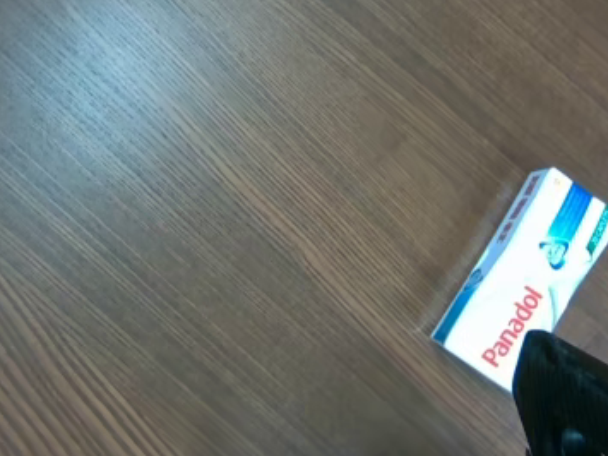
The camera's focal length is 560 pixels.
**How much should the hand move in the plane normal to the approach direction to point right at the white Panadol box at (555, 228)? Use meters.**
The gripper should go 0.171 m right and 0.097 m down.

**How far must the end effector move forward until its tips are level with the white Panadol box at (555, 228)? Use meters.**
Roughly 0.191 m ahead of the tips.

